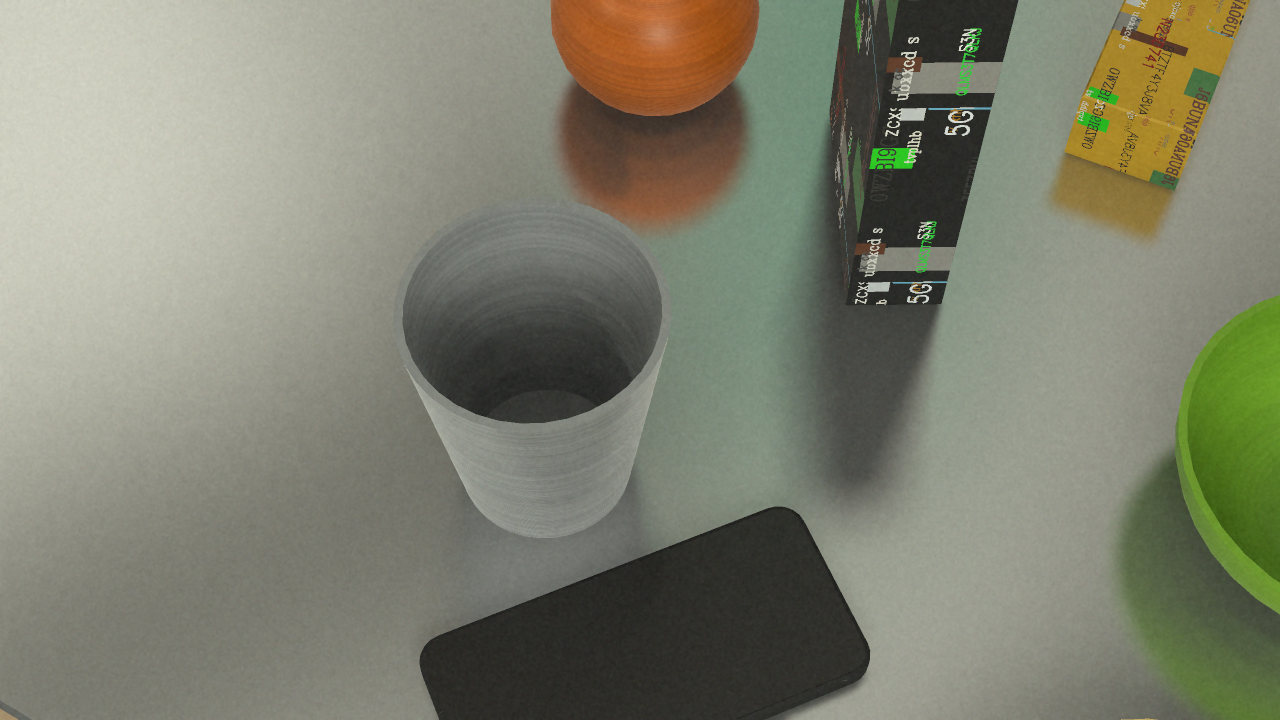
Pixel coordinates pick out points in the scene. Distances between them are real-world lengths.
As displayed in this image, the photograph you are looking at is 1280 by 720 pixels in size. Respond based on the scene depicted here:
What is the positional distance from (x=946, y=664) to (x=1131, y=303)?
0.171 m

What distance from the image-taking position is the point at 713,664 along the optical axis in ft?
2.093

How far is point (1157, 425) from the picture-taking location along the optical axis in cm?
69.6

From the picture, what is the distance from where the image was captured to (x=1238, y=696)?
640 mm

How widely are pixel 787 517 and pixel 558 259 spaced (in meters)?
0.124

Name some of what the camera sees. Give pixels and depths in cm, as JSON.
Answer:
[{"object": "cup", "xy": [536, 354], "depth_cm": 68.2}]

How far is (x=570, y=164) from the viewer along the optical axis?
0.759 meters

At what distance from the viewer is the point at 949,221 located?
67.5 cm

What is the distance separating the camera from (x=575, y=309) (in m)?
0.660

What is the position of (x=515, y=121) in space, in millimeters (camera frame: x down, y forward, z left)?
(-99, 770, 51)

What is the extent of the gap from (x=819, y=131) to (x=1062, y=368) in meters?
0.143

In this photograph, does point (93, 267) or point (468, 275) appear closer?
point (468, 275)

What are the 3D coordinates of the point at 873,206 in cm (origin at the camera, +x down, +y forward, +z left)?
(-5.5, 66.7, -8.4)

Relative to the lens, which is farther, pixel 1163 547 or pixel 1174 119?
pixel 1174 119

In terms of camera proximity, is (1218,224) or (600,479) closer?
(600,479)

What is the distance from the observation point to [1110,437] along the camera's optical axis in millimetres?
693

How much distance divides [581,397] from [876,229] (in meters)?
0.126

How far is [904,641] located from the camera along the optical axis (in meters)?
0.651
